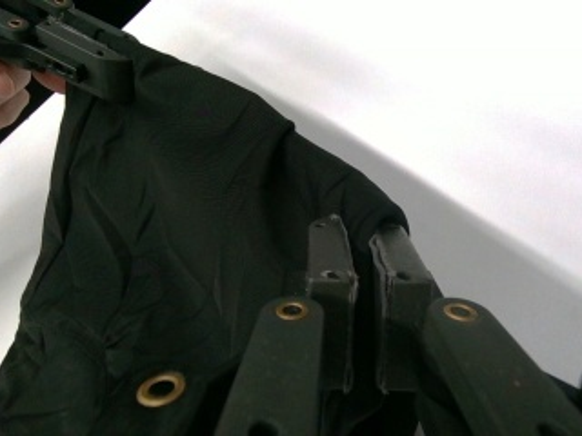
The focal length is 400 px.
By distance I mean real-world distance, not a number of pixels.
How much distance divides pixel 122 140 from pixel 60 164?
3.6 centimetres

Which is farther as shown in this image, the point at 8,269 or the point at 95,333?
the point at 8,269

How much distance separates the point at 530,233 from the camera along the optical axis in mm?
138

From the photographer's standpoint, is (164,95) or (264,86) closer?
(164,95)

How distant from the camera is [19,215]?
36.3cm

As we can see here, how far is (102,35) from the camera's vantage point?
0.189 m

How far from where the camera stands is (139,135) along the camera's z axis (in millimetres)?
188

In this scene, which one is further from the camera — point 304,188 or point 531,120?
point 531,120

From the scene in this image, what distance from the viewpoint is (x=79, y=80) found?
188 millimetres

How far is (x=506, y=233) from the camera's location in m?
0.142

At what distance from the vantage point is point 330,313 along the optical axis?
7.3 cm

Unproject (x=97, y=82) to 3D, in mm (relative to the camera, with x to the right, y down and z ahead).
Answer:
(-90, -63, 189)

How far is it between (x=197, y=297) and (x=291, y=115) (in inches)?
5.21

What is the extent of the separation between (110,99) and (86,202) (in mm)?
51

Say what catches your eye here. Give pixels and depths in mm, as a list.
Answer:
- cloth (200,209): 163 mm

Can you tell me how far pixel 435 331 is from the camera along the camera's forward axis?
0.059 m

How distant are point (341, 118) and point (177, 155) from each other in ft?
0.296

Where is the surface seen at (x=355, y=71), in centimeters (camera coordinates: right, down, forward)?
(3.8, -8.5, 22.7)
